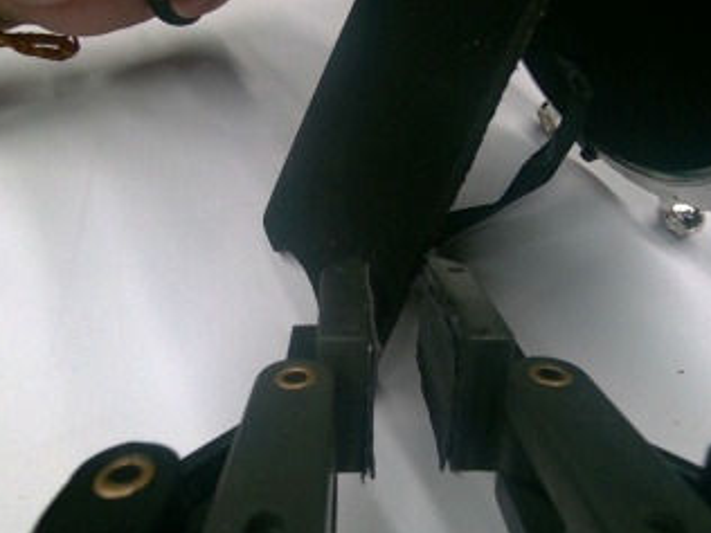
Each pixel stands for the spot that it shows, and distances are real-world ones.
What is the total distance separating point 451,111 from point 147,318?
0.116 meters

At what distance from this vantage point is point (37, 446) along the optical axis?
132mm

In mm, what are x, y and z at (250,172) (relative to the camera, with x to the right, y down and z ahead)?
(-40, -36, 185)

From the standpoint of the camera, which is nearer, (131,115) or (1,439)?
(1,439)

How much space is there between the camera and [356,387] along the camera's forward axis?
72mm

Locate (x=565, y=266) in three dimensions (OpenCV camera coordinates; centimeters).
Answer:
(6.3, 0.0, 14.7)

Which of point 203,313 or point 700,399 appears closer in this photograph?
point 700,399

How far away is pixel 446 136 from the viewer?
82mm

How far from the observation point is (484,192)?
167mm

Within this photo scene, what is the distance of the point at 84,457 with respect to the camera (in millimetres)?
129

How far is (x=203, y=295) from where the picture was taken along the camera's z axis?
155 millimetres

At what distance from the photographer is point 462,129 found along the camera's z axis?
8.0 centimetres

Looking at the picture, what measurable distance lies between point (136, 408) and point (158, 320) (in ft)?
0.091

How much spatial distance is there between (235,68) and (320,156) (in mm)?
142

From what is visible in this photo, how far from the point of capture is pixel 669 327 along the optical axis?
0.436 feet

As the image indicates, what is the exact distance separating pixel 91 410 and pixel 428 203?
0.372 ft

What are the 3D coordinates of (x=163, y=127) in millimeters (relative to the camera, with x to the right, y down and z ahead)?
(-82, -60, 208)

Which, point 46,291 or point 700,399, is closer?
point 700,399

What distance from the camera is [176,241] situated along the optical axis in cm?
16.9

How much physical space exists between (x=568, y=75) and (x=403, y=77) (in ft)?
0.226

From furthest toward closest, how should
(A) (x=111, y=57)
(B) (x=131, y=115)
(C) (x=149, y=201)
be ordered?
(A) (x=111, y=57) > (B) (x=131, y=115) > (C) (x=149, y=201)

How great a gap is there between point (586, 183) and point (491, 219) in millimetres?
36

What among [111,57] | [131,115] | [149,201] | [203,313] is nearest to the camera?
[203,313]
